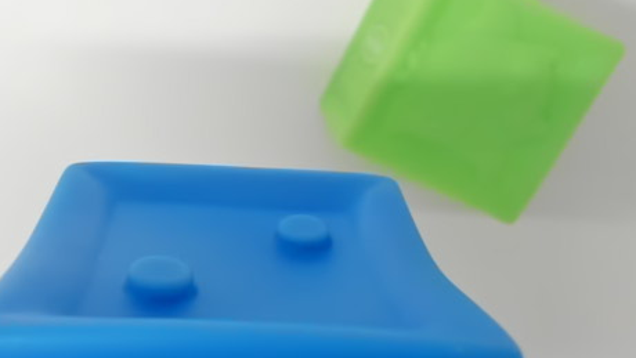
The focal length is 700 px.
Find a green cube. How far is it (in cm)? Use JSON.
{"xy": [463, 83], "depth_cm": 18.2}
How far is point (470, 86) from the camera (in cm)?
18.2
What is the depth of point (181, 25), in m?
0.23
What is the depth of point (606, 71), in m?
0.18
